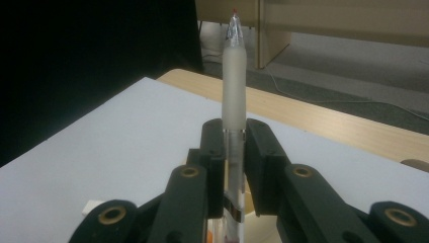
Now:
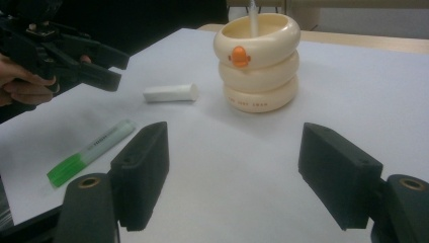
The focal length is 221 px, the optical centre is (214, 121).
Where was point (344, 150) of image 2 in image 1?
on the gripper
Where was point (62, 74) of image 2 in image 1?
out of view
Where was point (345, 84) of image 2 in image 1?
hidden
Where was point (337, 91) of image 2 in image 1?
hidden
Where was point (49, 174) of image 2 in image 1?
out of view
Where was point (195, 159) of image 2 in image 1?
out of view
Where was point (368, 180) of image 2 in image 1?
on the gripper
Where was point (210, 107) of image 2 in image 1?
out of view
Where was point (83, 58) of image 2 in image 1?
out of view
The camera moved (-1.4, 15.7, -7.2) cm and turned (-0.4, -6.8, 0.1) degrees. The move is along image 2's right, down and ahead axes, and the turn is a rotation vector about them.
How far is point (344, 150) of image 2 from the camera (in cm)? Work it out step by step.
In image 1: it moves with the camera, so can't triangulate
Depth by eye: about 7.6 cm
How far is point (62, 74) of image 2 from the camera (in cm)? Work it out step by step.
In image 1: out of view, so can't triangulate
Depth by eye: about 22.2 cm
